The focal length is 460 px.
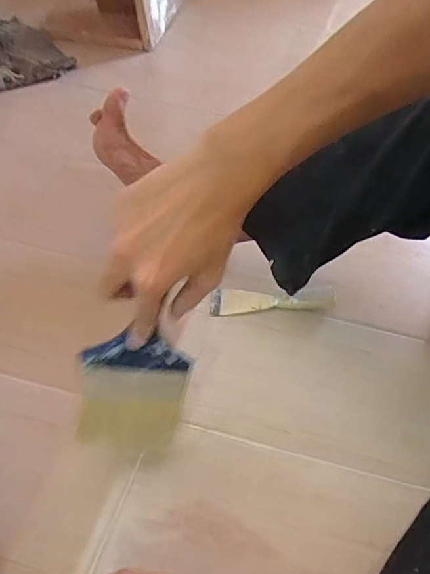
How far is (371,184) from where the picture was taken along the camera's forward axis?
1.504ft

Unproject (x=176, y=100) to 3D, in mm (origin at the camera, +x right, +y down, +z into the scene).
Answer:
(-61, -338, 959)

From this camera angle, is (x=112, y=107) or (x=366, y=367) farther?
(x=112, y=107)

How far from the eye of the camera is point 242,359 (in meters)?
0.58

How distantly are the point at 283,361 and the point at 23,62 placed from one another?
820mm

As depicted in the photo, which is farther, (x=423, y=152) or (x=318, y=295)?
(x=318, y=295)

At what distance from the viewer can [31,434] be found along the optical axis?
535 millimetres

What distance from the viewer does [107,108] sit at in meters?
0.64

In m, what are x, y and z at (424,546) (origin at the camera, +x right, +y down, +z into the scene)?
(0.194, 0.241, 0.366)

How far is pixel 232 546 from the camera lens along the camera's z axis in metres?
0.43

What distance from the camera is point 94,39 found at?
3.804 ft

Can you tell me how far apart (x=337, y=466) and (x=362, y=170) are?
0.32m

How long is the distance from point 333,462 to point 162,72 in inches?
32.78

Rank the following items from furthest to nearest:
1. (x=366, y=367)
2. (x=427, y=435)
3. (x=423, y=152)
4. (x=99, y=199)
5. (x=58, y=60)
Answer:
1. (x=58, y=60)
2. (x=99, y=199)
3. (x=366, y=367)
4. (x=427, y=435)
5. (x=423, y=152)

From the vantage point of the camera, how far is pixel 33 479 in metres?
0.50

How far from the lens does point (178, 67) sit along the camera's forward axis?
1024 mm

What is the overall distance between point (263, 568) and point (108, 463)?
0.667ft

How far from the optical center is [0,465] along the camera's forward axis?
513 mm

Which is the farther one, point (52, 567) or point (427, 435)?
point (427, 435)

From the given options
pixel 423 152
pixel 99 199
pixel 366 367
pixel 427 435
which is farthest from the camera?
pixel 99 199

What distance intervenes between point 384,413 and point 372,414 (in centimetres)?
1.5

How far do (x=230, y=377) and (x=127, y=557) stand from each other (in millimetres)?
228

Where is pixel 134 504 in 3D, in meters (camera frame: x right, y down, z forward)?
(-0.082, 0.235, 0.468)
